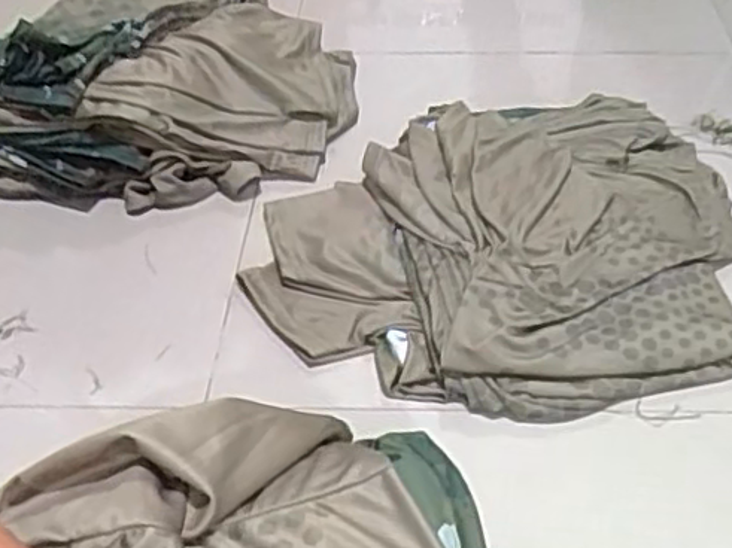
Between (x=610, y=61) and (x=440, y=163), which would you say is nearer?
(x=440, y=163)

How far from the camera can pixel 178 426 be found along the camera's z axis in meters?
0.475

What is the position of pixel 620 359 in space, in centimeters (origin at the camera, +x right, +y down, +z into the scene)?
(21.6, 7.3, 72.9)

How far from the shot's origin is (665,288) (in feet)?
2.523

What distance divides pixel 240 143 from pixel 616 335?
44.4cm

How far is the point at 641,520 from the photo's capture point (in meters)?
0.647

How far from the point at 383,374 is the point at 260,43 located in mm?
462

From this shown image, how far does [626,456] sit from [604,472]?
25 millimetres

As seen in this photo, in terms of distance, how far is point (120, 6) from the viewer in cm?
107.7

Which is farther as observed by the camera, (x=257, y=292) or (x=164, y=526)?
(x=257, y=292)

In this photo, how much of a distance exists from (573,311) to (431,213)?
0.174 metres

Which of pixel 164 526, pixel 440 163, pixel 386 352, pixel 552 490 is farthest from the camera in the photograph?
pixel 440 163

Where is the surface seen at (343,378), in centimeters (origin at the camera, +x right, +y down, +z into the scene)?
(-1.9, 9.1, 75.5)

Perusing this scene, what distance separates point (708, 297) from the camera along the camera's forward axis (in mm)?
776

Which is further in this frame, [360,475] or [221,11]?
[221,11]

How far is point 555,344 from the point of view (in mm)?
727

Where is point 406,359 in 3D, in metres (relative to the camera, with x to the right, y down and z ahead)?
(0.035, 0.074, 0.750)

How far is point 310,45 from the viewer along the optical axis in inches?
41.66

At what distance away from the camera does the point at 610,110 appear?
3.088 ft

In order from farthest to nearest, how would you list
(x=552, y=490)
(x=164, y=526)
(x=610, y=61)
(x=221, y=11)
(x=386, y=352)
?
1. (x=610, y=61)
2. (x=221, y=11)
3. (x=386, y=352)
4. (x=552, y=490)
5. (x=164, y=526)

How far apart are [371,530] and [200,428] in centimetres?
10.7

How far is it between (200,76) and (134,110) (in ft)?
0.300

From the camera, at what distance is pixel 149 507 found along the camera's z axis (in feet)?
1.477
